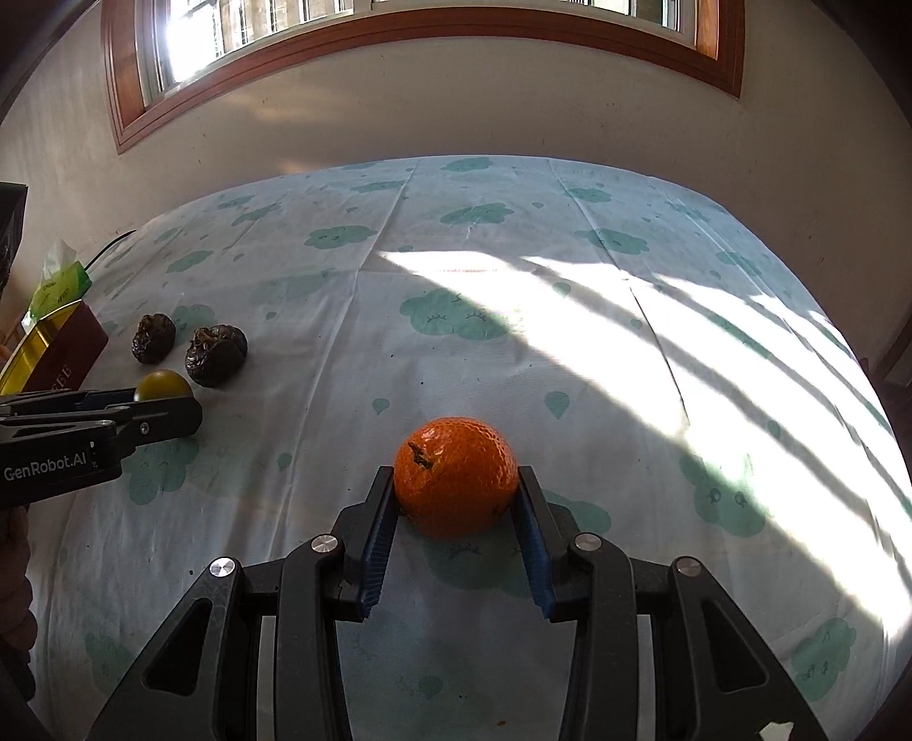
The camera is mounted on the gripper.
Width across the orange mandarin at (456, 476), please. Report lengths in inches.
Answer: roughly 1.5 in
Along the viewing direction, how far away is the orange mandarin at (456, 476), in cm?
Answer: roughly 9.6 cm
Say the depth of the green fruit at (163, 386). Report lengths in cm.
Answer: roughly 12.8 cm
